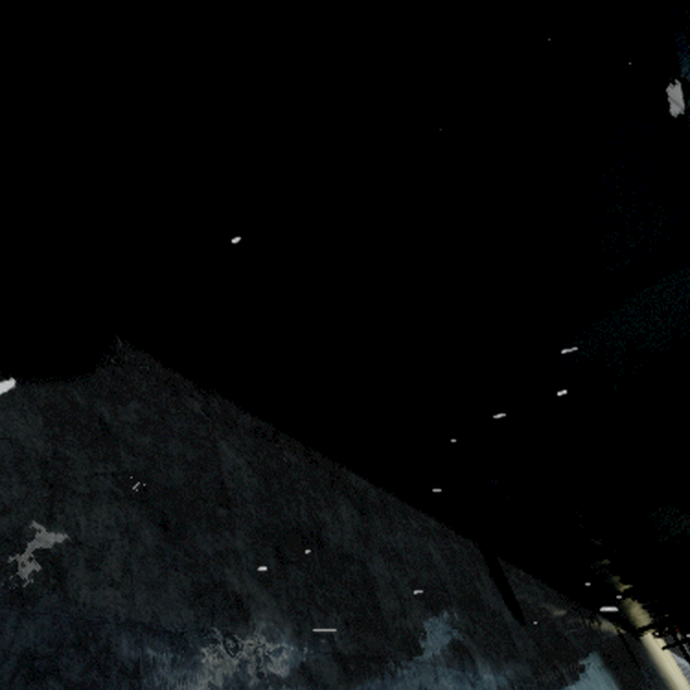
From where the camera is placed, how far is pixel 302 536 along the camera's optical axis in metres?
6.03

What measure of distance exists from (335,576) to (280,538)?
3.08ft

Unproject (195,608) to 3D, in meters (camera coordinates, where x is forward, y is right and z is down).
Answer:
(4.02, -1.11, 1.98)

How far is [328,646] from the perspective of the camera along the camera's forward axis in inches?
204

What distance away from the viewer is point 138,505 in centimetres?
418

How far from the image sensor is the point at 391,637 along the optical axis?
636cm

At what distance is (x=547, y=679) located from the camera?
10.6 meters

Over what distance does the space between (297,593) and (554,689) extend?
316 inches

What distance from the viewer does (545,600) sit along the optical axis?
14.4 meters

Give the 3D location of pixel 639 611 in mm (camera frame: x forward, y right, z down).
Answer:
(22969, 11284, 10588)

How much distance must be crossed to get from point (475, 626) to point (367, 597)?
136 inches

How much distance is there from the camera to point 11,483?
10.9 ft

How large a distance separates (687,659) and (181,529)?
56057 mm

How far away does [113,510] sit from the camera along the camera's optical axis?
392 centimetres

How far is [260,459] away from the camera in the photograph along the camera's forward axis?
6.27 m

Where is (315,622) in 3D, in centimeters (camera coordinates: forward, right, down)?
(524, -28, 268)
